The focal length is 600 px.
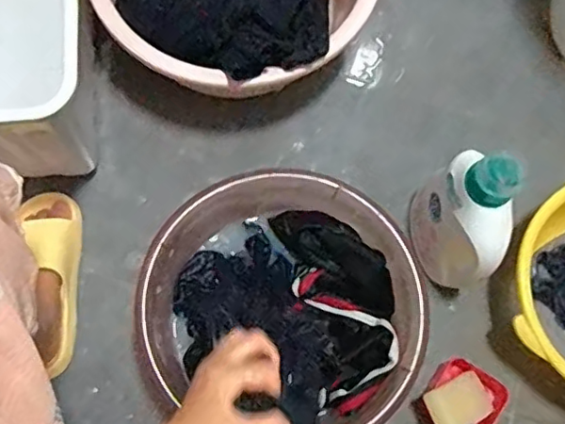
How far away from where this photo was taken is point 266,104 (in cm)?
90.4

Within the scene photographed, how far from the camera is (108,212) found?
0.834 metres

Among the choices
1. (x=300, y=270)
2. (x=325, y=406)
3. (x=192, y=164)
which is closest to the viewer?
(x=325, y=406)

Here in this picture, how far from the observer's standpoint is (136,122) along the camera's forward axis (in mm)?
865

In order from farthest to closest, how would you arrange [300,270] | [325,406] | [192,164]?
1. [192,164]
2. [300,270]
3. [325,406]

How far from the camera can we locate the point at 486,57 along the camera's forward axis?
930 mm

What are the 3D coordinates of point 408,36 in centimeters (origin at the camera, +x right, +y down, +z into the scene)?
(19.2, -26.9, 94.5)

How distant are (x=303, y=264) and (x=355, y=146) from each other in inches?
8.34

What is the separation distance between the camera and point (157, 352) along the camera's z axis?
2.422 feet

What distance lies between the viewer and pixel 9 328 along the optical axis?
1.372 ft

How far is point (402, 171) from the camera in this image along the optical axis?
2.871 feet

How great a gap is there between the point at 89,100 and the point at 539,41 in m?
0.674

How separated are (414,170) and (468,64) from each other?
7.47 inches

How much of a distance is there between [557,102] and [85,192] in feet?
2.269

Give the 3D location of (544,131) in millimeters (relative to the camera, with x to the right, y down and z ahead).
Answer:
(373, -114, 883)

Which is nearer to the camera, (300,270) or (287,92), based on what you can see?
(300,270)

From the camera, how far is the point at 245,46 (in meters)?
0.732

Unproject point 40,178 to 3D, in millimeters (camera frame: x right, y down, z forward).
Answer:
(-333, -46, 814)

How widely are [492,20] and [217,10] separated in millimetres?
464

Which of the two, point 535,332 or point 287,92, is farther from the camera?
point 287,92

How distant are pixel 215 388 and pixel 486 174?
1.235 ft

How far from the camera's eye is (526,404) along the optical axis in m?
0.794
